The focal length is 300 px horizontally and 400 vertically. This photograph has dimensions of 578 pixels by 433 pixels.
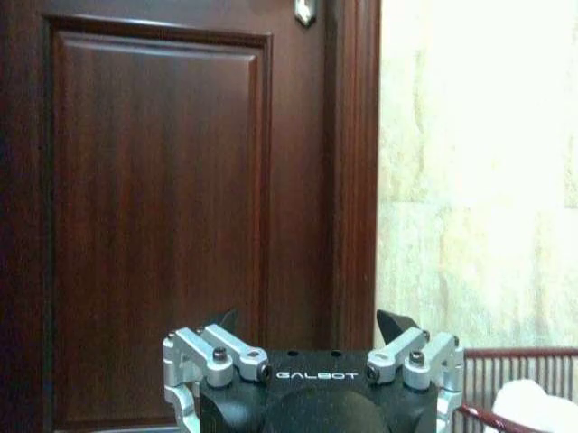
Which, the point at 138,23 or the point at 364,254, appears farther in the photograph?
the point at 138,23

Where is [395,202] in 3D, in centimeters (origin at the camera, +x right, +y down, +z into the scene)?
(19.0, -2.5, 55.4)

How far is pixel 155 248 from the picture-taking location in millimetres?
601

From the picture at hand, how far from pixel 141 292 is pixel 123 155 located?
212 mm

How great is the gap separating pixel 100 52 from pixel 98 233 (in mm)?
269

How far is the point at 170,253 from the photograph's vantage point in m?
0.605

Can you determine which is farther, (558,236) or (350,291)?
(558,236)

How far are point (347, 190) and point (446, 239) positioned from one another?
0.687 ft

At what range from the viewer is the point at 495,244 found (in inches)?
22.63

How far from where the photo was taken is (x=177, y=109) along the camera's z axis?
23.61 inches

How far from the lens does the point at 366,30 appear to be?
20.76 inches

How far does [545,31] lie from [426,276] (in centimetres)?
43.9

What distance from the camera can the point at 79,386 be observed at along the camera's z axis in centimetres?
59.0

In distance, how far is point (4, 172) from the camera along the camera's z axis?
0.559 metres

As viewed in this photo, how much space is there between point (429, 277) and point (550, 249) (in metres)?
0.260

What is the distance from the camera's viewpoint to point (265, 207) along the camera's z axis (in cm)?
62.5

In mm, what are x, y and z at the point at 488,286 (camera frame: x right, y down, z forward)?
(380, 98, 574)

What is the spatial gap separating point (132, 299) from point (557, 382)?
0.835 meters

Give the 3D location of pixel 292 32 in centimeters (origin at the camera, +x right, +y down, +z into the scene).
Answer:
(-0.4, -29.9, 62.4)

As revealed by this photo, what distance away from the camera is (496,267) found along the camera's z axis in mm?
575
